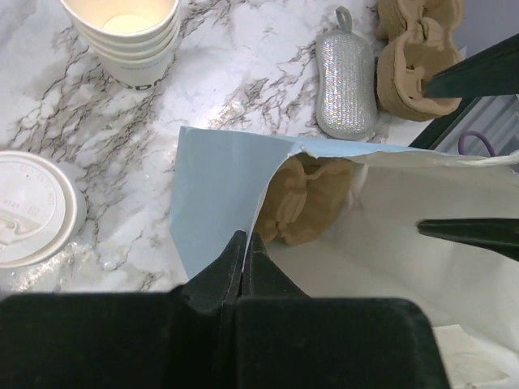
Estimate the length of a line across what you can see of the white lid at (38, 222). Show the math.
Physical span ≈ 8.0 cm
Edges: (38, 156), (38, 261)
Span in pixels = 261 - 156 = 105 px
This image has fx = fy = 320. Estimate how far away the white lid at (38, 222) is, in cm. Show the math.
Depth = focal length * physical span / span in pixels = 320 * 8.0 / 105 = 24.4 cm
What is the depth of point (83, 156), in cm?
35.2
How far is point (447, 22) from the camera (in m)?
0.423
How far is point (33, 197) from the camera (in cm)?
23.6
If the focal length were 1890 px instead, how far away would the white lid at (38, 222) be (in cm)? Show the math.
Depth = focal length * physical span / span in pixels = 1890 * 8.0 / 105 = 144.0 cm
